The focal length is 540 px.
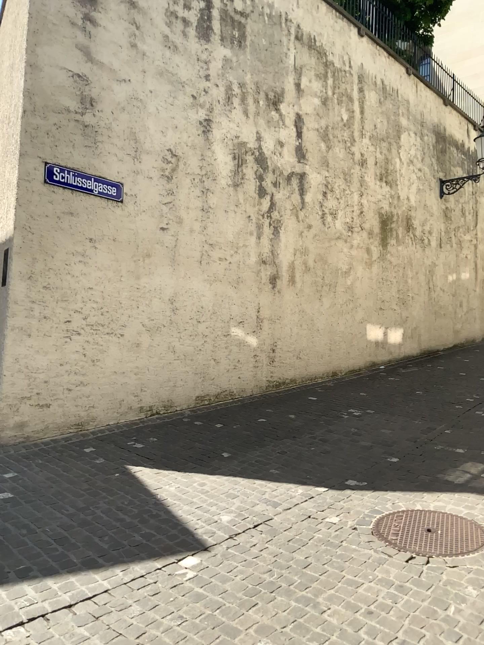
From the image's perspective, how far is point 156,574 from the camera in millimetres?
2961

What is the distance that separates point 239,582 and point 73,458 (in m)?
2.37

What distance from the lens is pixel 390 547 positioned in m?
3.30

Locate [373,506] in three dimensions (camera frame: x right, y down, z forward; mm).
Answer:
(961, 1373, 3973)

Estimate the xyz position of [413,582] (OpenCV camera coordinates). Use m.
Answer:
(0.92, 1.41, 2.91)

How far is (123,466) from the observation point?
458 centimetres

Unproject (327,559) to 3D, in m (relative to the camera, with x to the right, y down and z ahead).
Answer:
(0.49, 1.39, 3.13)

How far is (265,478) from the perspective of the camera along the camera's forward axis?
4.58 meters

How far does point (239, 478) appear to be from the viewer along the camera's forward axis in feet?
14.9

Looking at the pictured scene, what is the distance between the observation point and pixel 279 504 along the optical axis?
4023 millimetres

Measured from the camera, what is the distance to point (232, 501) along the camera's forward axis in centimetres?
405

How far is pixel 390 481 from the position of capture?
448cm

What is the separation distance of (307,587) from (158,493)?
1590 mm

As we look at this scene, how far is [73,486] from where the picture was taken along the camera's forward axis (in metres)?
4.11
